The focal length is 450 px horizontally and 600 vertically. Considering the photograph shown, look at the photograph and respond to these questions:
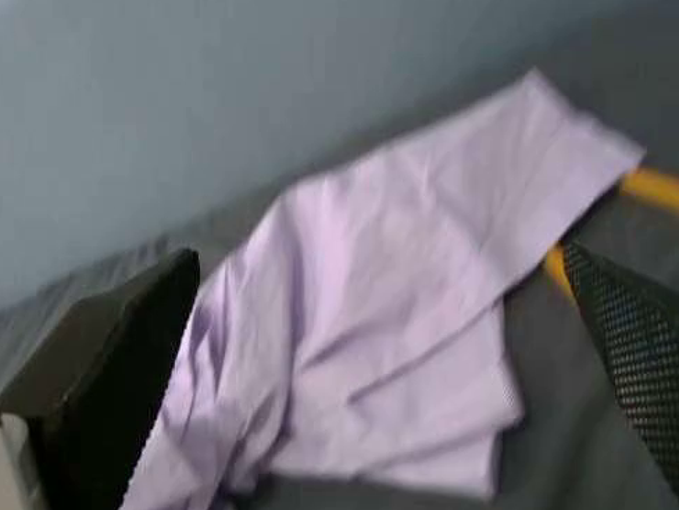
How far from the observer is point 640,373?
0.09 meters

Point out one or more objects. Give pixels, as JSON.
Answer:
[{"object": "shirt", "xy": [389, 332]}]

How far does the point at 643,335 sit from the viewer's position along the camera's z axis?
90 mm

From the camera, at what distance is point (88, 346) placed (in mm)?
83

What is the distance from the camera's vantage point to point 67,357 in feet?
0.27

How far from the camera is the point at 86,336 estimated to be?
0.278ft

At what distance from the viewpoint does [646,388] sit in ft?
0.29
